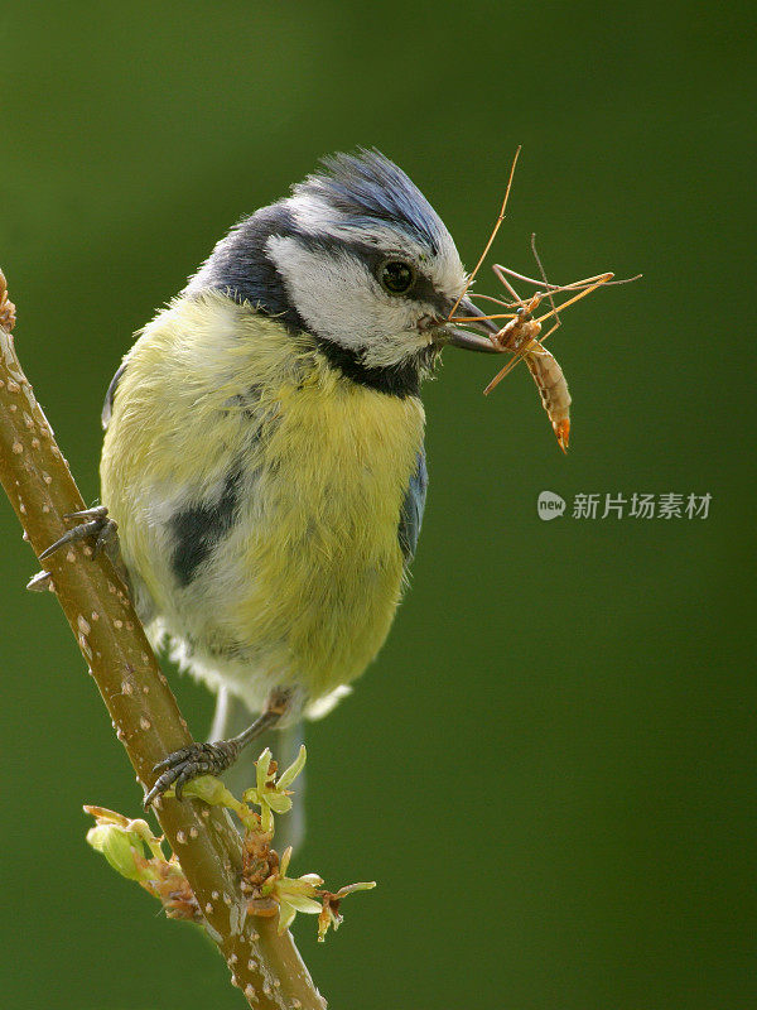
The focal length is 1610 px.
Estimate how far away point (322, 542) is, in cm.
17.4
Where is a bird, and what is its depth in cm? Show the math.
Position in the image: (281, 446)
Edges: (181, 794), (362, 148)
Span in pixels = sqrt((362 - 181)^2 + (794 - 148)^2) = 671 px
Actual span: about 7.4 cm
Depth = focal length * actual span / span in pixels = 1610 * 7.4 / 671 = 17.8 cm
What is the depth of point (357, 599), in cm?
18.2
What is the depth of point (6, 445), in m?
0.153
